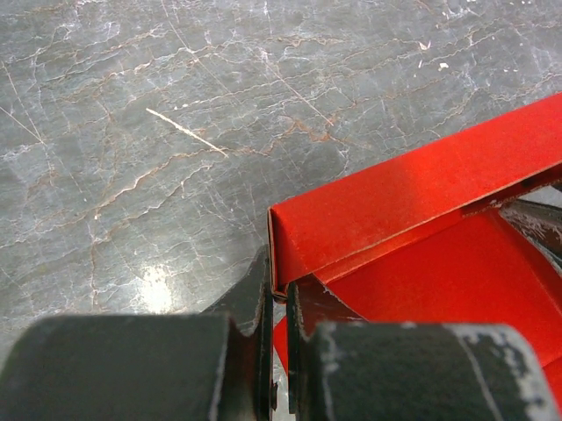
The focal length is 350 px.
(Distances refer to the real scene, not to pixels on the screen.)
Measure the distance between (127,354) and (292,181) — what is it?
0.790ft

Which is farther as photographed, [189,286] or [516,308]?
[189,286]

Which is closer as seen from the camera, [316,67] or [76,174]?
[76,174]

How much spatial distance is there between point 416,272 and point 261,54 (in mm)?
206

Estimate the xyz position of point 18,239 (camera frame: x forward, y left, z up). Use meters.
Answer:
(0.230, 0.181, -0.019)

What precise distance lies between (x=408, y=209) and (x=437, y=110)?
23.9 cm

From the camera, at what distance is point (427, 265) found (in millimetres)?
179

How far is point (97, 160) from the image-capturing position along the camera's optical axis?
24.5cm

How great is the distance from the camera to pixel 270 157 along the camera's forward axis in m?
0.27

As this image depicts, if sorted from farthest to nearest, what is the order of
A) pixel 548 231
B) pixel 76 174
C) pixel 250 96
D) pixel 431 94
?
pixel 431 94 → pixel 250 96 → pixel 76 174 → pixel 548 231

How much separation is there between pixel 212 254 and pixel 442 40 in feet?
0.91

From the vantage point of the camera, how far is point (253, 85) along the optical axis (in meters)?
0.27

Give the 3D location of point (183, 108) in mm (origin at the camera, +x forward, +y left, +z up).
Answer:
(260, 78, 78)

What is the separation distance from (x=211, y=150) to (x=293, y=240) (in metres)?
0.18

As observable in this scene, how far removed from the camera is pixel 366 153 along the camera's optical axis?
0.28 meters

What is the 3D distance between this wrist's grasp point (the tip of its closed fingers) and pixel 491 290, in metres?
0.12

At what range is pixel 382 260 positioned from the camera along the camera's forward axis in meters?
0.18

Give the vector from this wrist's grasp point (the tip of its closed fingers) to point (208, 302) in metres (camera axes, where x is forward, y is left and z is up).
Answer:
(0.097, 0.054, -0.046)

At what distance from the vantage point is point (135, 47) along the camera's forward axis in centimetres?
25.9

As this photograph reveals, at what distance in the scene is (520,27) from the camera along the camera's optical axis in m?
0.33

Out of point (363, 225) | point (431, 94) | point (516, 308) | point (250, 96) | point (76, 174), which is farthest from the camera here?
point (431, 94)

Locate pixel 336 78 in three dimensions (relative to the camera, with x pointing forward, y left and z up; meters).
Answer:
(0.286, -0.042, 0.111)

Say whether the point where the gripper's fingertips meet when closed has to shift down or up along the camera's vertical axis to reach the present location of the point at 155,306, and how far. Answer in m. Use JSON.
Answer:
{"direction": "down", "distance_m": 0.047}

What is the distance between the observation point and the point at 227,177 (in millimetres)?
260

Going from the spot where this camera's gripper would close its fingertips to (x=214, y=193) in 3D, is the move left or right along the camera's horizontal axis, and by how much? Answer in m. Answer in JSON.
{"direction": "left", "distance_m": 0.051}

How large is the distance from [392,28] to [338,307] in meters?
0.30

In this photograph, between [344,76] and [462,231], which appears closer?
[462,231]
